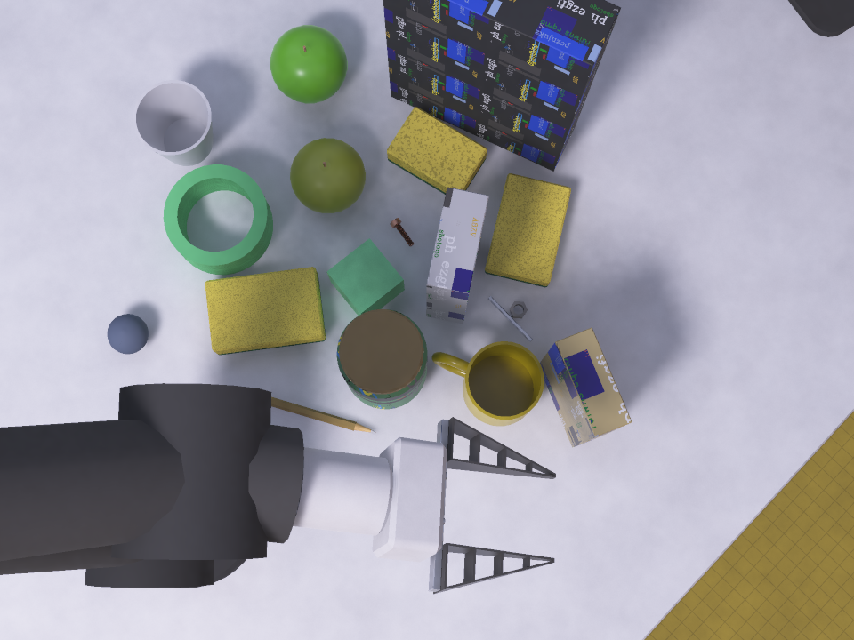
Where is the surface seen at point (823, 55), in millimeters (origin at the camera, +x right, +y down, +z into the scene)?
(420, -281, 1270)

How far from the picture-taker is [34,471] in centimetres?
71.6

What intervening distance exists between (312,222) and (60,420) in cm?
32.4

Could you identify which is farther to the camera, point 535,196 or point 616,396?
point 535,196

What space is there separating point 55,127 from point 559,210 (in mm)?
534

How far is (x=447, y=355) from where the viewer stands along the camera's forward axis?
3.767 feet

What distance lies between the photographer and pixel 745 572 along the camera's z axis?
1.898 m

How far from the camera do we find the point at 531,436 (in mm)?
1204

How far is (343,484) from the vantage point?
0.838 metres

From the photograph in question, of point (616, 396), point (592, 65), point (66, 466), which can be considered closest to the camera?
point (66, 466)

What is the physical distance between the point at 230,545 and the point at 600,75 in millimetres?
701

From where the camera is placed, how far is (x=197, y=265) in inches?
47.41

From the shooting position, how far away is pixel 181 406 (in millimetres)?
793

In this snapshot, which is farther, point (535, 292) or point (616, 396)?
point (535, 292)

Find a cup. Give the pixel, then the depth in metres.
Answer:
(174, 122), 1.253 metres

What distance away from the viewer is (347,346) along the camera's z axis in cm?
108.2

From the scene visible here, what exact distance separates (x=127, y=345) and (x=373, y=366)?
269mm

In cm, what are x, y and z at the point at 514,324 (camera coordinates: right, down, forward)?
(8.9, 0.5, 121.9)
